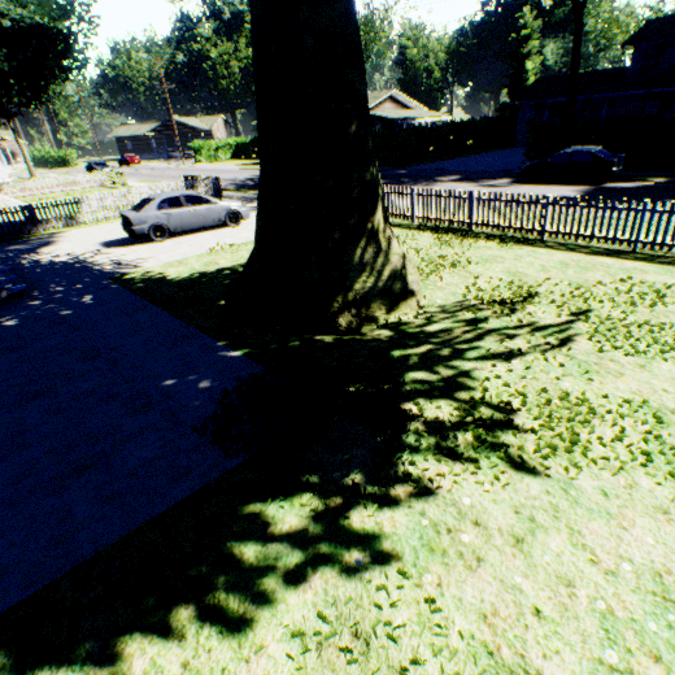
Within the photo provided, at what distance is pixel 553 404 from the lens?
17.9 ft

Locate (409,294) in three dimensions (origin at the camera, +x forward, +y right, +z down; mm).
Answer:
(8518, 1513, -889)

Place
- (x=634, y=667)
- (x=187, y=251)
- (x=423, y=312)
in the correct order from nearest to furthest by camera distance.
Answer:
(x=634, y=667), (x=423, y=312), (x=187, y=251)

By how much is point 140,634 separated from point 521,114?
5343 cm

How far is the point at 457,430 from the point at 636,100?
46657mm

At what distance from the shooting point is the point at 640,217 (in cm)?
1045

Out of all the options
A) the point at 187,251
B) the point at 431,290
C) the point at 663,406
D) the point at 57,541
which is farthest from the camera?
the point at 187,251

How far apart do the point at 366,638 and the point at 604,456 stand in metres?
3.23

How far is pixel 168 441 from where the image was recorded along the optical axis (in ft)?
18.4

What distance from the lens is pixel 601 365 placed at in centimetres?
617

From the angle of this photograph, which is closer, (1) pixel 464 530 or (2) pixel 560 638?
(2) pixel 560 638

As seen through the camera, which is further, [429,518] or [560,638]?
[429,518]

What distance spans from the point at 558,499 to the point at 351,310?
4.84 meters

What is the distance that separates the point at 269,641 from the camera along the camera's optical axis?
10.7 ft

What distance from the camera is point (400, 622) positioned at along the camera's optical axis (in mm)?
3246

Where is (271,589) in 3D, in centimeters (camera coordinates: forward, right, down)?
(362, -56, 221)

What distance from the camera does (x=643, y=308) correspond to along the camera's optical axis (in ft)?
25.5

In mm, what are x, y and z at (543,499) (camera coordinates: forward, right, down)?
(4125, 2135, 1673)

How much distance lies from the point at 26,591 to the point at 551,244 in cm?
1325

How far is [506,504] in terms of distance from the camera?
4.12m

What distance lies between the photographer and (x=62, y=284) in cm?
1260

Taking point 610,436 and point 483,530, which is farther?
point 610,436

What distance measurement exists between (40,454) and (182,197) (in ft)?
43.7
